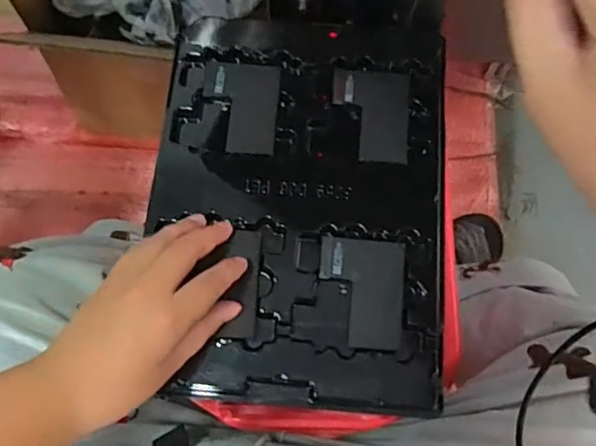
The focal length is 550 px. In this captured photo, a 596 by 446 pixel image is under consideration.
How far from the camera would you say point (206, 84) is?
17.27 inches

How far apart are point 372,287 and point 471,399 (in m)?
0.188

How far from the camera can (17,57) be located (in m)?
1.201

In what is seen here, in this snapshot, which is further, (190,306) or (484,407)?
(484,407)

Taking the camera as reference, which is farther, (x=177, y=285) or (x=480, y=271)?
(x=480, y=271)

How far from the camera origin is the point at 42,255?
0.522 meters

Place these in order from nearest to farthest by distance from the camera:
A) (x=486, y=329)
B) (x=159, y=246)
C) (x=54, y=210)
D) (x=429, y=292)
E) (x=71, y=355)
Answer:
(x=71, y=355), (x=159, y=246), (x=429, y=292), (x=486, y=329), (x=54, y=210)

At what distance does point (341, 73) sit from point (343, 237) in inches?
5.26

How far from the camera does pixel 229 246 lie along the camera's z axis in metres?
0.386

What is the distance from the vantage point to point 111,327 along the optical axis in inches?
12.12

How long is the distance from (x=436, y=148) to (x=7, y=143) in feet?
3.263

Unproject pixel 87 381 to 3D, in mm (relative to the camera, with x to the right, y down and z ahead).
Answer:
(-114, 86, 296)

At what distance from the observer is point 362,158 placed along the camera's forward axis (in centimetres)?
41.6

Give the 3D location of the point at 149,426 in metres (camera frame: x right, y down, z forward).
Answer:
(-0.120, 0.164, 0.440)

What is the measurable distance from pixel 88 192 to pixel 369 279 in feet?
2.795

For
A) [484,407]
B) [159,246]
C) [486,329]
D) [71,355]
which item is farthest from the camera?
[486,329]

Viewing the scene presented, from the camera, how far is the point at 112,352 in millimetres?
302

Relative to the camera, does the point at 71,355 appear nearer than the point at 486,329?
Yes

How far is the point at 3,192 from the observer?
112.1 cm

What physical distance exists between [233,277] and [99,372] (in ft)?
0.328

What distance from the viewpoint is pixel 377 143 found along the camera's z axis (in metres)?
0.425

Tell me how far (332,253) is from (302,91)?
0.427ft

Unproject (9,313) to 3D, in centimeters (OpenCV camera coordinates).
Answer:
(-24.7, 7.7, 46.6)
